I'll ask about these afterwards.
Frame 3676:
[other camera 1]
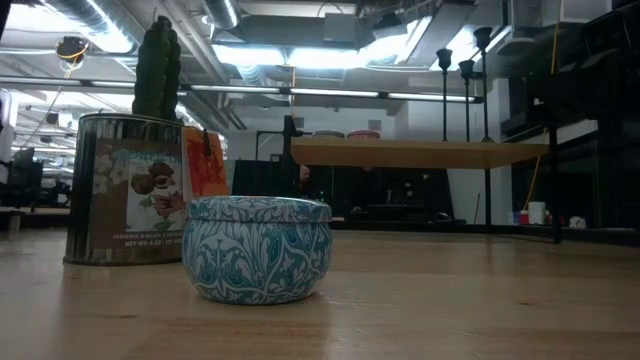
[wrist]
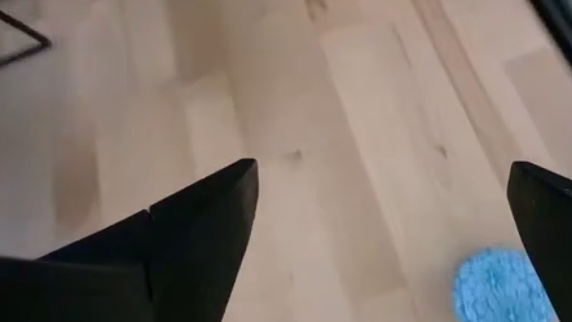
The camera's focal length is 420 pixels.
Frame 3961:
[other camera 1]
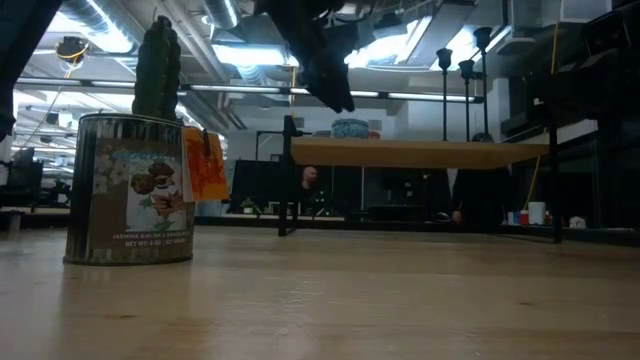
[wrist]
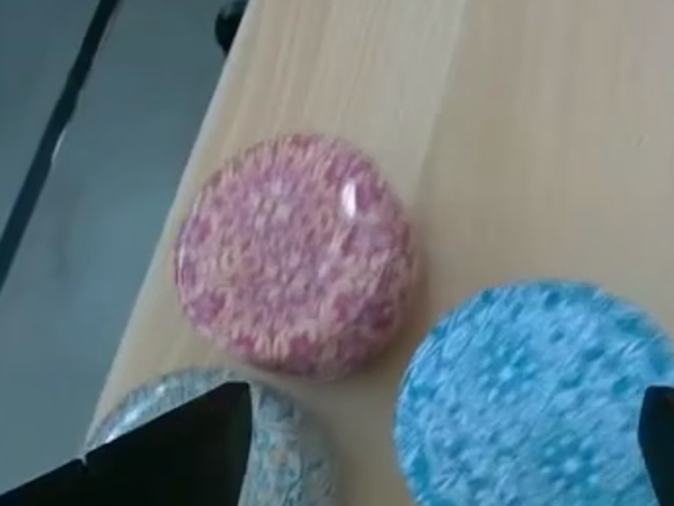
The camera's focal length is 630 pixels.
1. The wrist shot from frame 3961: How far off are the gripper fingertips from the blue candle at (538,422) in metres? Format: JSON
{"value_m": 0.031}
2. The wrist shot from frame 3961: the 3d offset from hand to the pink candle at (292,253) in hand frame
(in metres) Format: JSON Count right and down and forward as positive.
{"right_m": -0.034, "down_m": -0.012, "forward_m": 0.058}
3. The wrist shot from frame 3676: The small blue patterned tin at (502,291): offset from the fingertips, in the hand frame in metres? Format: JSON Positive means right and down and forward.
{"right_m": 0.091, "down_m": 0.147, "forward_m": 0.113}
